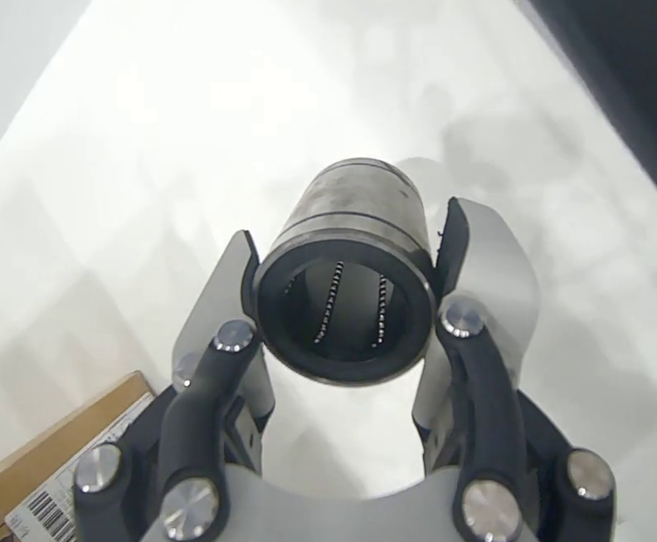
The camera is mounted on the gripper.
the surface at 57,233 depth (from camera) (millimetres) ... 331
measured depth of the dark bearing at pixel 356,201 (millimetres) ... 107
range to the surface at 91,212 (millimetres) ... 315
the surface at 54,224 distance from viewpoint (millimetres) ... 329
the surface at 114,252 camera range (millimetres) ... 319
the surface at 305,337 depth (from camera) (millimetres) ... 112
